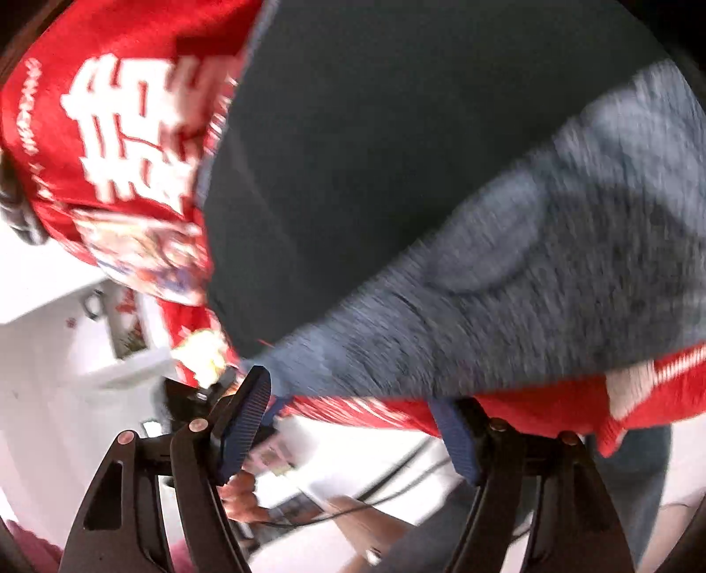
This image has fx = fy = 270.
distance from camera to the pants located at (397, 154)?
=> about 7.1 centimeters
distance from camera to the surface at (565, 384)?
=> about 6.7 centimeters
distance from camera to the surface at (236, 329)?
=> about 27.4 centimeters
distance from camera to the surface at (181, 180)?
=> about 41.0 centimeters
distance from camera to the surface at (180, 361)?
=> about 73.6 centimeters
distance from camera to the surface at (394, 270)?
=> about 9.0 centimeters
